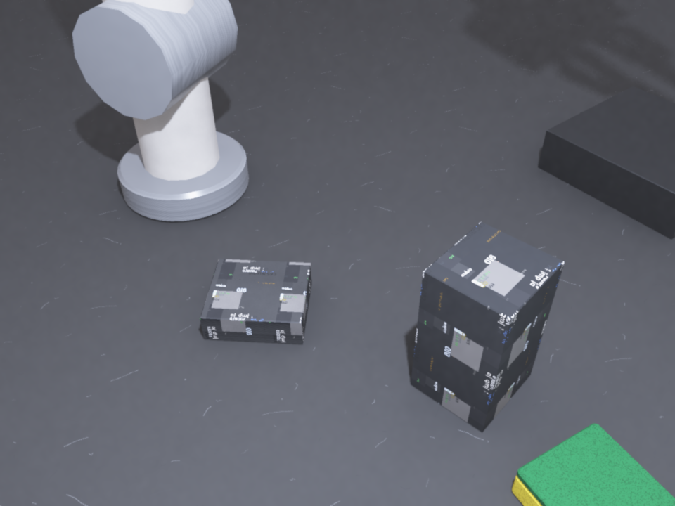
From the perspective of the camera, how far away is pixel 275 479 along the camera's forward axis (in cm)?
45.5

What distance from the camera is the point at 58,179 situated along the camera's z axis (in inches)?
28.88

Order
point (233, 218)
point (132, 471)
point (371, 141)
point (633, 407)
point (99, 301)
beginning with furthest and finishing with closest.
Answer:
point (371, 141), point (233, 218), point (99, 301), point (633, 407), point (132, 471)

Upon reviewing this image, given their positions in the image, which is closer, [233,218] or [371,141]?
[233,218]

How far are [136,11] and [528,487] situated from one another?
0.478m

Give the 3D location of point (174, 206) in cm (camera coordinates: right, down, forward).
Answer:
(-16.6, -4.7, 65.6)

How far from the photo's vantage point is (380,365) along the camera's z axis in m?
0.530

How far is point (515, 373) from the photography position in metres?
0.478

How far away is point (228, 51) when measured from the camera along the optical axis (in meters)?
0.639

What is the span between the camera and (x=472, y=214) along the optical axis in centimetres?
68.0

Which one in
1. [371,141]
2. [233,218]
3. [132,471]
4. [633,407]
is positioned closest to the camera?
[132,471]

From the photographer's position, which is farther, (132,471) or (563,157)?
(563,157)

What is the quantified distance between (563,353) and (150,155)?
0.436 metres

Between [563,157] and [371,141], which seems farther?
[371,141]

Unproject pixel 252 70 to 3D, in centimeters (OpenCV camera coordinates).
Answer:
(-12.3, -26.5, 93.9)

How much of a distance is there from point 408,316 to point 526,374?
0.372 feet

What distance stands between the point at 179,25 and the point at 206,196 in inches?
6.65

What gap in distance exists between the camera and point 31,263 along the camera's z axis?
62.7cm

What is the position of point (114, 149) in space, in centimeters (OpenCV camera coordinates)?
(-26.8, -12.5, 78.1)

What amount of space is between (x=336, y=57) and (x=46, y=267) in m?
0.540

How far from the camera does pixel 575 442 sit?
44.5cm

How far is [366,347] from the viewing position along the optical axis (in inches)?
21.45

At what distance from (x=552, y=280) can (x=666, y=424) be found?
158 mm
